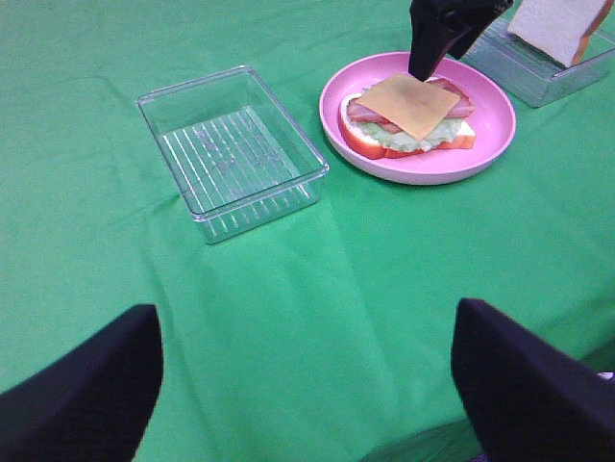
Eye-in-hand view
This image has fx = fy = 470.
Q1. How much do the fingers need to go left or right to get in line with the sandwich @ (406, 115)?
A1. 11.2 centimeters to the right

